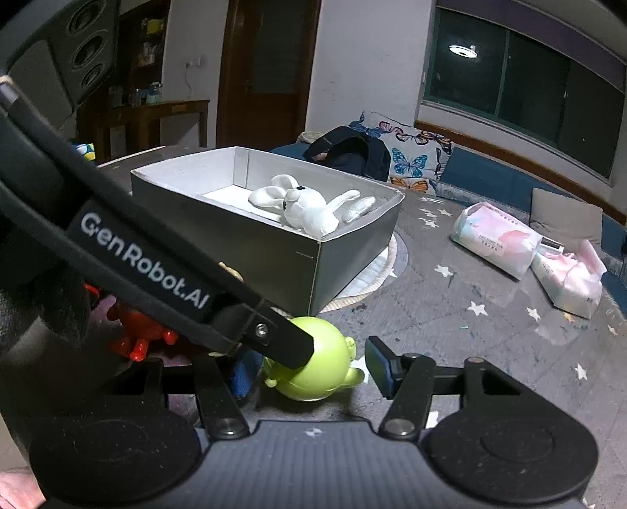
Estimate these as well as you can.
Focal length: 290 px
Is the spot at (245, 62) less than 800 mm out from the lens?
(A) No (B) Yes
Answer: A
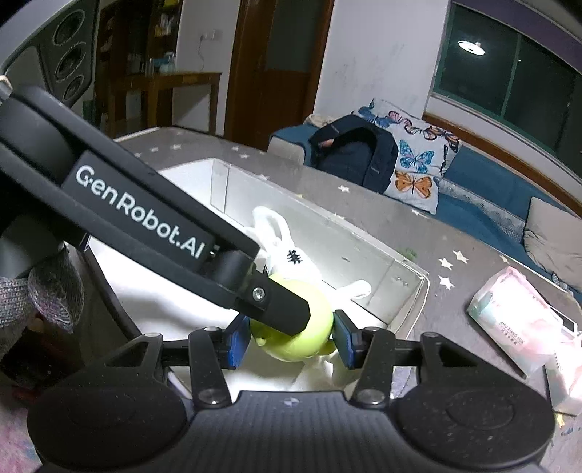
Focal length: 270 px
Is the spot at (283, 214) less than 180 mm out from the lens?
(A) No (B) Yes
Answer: A
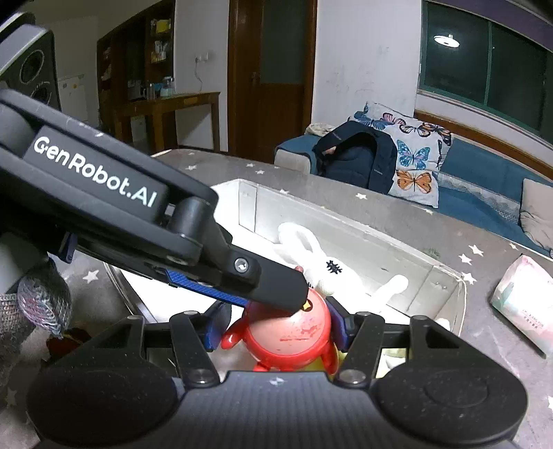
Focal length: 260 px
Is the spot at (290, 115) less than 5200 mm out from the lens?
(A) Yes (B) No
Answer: A
